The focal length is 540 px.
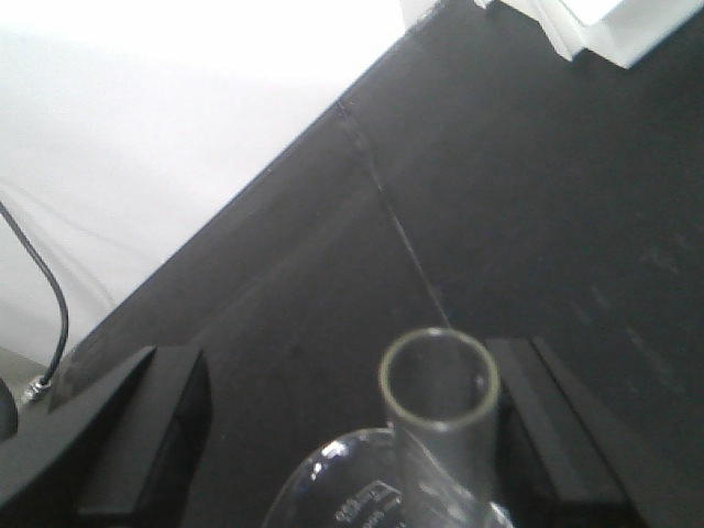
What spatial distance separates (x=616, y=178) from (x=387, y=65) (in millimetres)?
312

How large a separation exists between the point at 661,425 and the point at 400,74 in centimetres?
40.3

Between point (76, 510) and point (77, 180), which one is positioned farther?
point (77, 180)

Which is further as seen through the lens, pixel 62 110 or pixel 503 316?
pixel 62 110

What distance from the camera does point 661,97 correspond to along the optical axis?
30.0cm

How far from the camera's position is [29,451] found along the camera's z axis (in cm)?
7.2

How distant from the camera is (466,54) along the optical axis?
18.80 inches

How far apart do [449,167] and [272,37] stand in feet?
0.766

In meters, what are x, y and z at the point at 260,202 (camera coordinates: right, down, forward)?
(-0.088, -0.040, 0.588)

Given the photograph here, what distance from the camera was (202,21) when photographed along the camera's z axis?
49.9 cm

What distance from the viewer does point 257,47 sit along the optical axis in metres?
0.521

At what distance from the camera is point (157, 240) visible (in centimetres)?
62.3

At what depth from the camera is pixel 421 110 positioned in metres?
0.474

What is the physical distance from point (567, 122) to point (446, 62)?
0.182 metres

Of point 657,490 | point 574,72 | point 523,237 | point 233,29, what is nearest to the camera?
point 657,490

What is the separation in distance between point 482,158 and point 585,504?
330mm

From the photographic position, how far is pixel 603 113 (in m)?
0.323

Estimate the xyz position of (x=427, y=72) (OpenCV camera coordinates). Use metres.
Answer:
(0.080, -0.156, 0.506)

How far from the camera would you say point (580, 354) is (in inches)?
9.85

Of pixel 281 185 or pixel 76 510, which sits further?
pixel 281 185

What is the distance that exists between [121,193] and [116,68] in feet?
0.437

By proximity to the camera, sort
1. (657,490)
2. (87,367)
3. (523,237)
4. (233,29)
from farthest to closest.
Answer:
1. (87,367)
2. (233,29)
3. (523,237)
4. (657,490)

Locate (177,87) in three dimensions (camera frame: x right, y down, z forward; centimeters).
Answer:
(-15.9, -14.8, 52.9)
